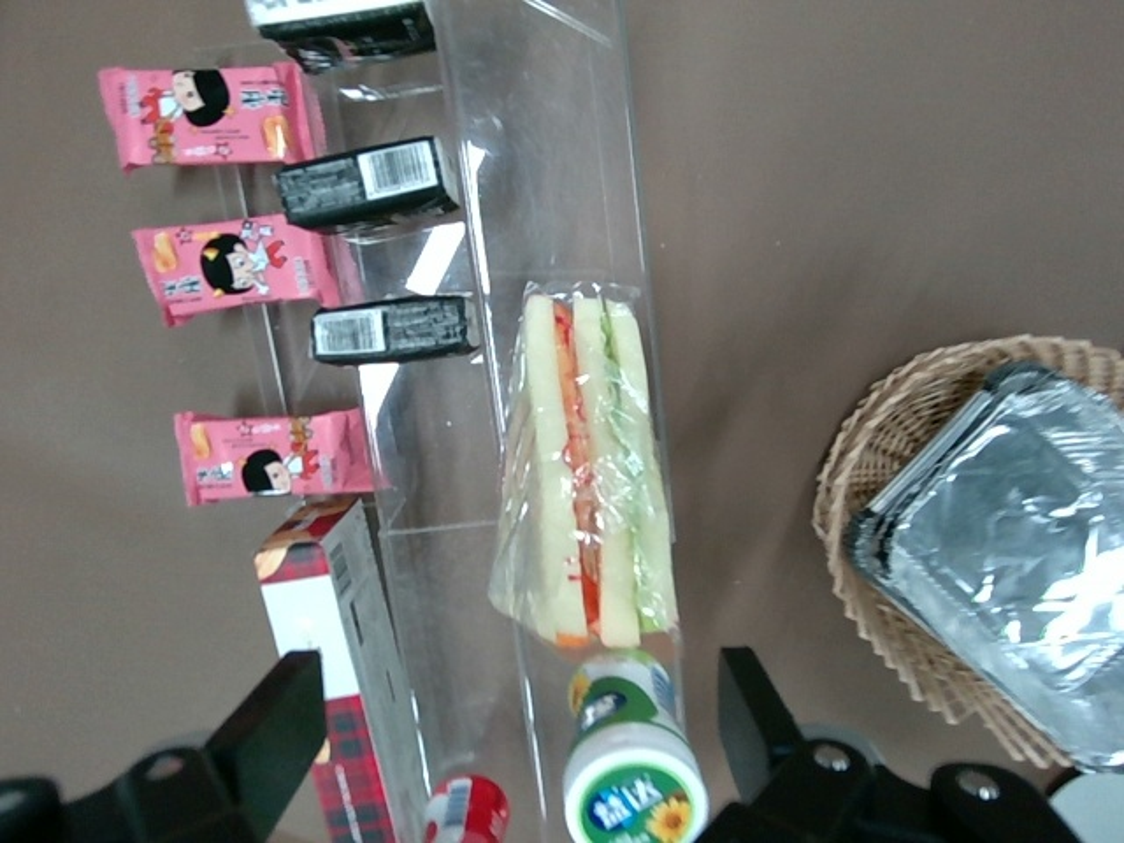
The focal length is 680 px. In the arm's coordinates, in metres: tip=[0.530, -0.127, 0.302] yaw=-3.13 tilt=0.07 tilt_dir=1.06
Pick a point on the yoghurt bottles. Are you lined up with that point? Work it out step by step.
Yoghurt bottles: pixel (633, 773)
Where the gripper would land: (549, 539)
Error right in the picture ≈ 0.028 m
Error up in the picture ≈ -0.096 m
Picture right, in the arm's axes = (cos(yaw), sin(yaw)) = (cos(-3.13), sin(-3.13)) = (-1.000, -0.012)
Picture up, in the arm's axes = (-sin(yaw), cos(yaw)) = (0.012, -1.000)
Move = error right × picture right + error up × picture up = 0.028 × (-1.000, -0.012) + (-0.096) × (0.012, -1.000) = (-0.029, 0.096) m
New position = tip + move = (0.530, -0.127) + (-0.029, 0.096) = (0.501, -0.031) m
Length of the move = √((-0.029)² + 0.096²) = 0.100 m
Lined up (within 0.02 m)? 0.100 ≥ 0.02, so no
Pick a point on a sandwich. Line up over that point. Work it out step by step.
Sandwich: pixel (589, 475)
Where the gripper would land: (549, 539)
Error right in the picture ≈ 0.013 m
Error up in the picture ≈ 0.017 m
Picture right, in the arm's axes = (cos(yaw), sin(yaw)) = (cos(-3.13), sin(-3.13)) = (-1.000, -0.012)
Picture up, in the arm's axes = (-sin(yaw), cos(yaw)) = (0.012, -1.000)
Move = error right × picture right + error up × picture up = 0.013 × (-1.000, -0.012) + 0.017 × (0.012, -1.000) = (-0.013, -0.017) m
New position = tip + move = (0.530, -0.127) + (-0.013, -0.017) = (0.517, -0.144) m
Length of the move = √((-0.013)² + (-0.017)²) = 0.021 m
Already lined up (within 0.02 m)? 0.021 ≥ 0.02, so no
